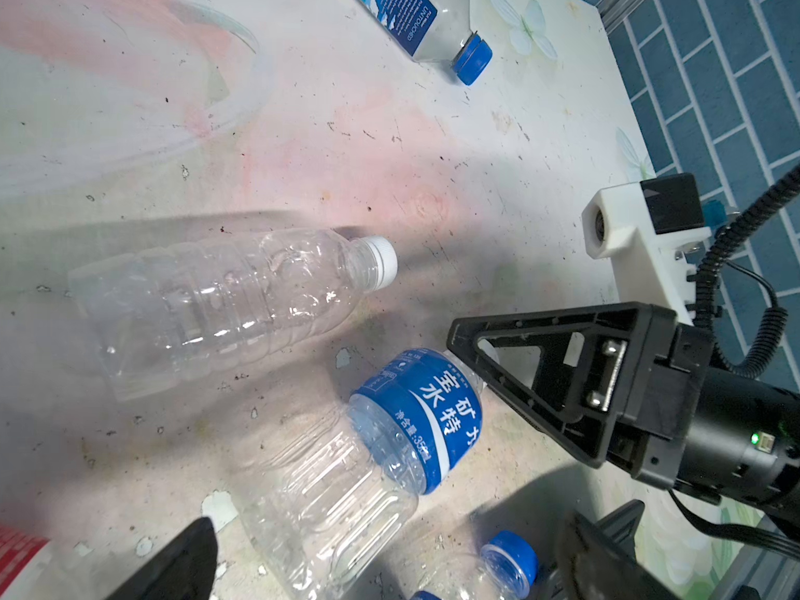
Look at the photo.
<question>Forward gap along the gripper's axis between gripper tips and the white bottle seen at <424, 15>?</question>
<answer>28.5 centimeters.</answer>
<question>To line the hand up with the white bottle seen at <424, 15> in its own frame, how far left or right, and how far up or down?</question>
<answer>Right: 3.5 centimeters, up: 17.0 centimeters.</answer>
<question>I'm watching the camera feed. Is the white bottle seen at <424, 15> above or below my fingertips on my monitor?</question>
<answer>Above.</answer>
